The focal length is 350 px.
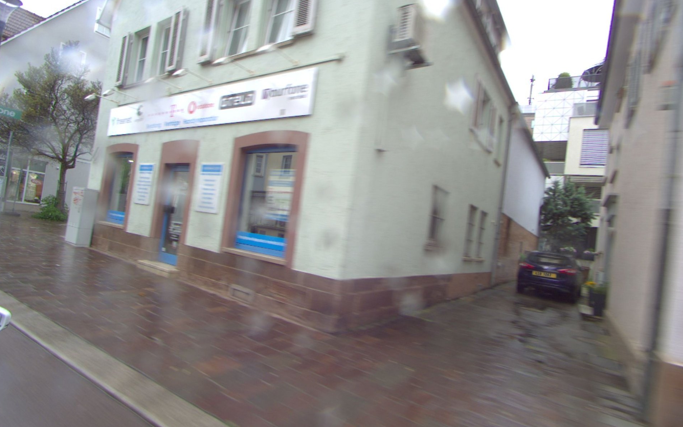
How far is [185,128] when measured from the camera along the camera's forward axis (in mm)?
7311

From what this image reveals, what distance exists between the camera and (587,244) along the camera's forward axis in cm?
2186

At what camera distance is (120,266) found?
749cm

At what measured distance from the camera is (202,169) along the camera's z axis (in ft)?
22.3

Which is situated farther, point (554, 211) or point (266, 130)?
point (554, 211)

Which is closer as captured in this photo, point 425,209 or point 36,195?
point 425,209

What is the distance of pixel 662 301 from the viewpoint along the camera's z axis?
3.33m

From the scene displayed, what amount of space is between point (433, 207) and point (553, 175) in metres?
22.6

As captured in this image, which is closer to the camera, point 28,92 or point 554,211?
point 28,92

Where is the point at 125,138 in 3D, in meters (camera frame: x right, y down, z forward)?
(-5.40, -1.79, 8.91)

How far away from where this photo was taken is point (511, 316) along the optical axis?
25.8ft

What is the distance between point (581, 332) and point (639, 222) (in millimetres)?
2749

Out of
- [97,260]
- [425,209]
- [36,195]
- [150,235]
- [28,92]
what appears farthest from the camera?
[36,195]

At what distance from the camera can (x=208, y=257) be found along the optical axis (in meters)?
6.42

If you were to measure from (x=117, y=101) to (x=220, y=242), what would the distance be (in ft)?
19.4

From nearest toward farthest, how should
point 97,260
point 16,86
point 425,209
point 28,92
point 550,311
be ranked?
point 425,209
point 97,260
point 550,311
point 28,92
point 16,86

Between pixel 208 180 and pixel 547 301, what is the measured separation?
34.5 feet

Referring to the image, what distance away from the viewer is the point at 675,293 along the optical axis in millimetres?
3200

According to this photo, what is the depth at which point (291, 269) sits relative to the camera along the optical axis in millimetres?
5253

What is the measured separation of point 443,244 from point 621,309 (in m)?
3.33

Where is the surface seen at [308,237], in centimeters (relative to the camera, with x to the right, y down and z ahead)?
(-48, 34, 517)

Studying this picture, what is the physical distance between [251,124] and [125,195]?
615 cm

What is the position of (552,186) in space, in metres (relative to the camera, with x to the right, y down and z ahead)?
(15.03, -1.84, 25.27)
